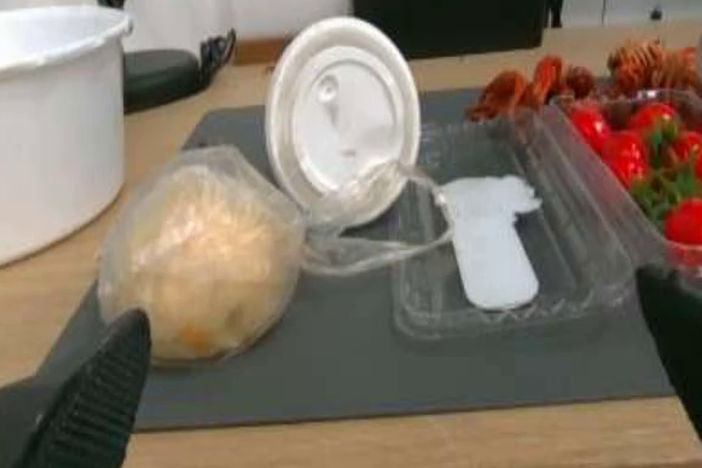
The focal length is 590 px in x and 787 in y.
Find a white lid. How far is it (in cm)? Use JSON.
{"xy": [342, 113], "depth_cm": 33.1}
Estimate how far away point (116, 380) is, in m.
0.101
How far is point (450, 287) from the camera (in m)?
0.285
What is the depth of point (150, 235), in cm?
25.4
